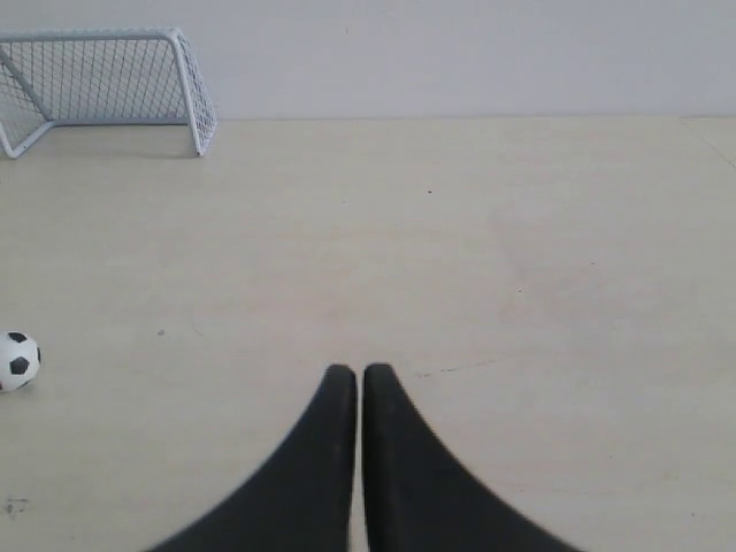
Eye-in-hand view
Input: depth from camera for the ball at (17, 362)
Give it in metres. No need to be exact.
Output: Approximately 0.33 metres.
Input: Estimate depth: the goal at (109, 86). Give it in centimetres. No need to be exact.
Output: Depth: 62 centimetres.
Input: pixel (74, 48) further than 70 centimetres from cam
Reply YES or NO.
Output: NO
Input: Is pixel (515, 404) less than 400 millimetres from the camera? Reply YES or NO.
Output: YES
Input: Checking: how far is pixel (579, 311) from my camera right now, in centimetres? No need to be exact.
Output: 39 centimetres or so.
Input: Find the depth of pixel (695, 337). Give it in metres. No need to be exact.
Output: Roughly 0.37 metres.
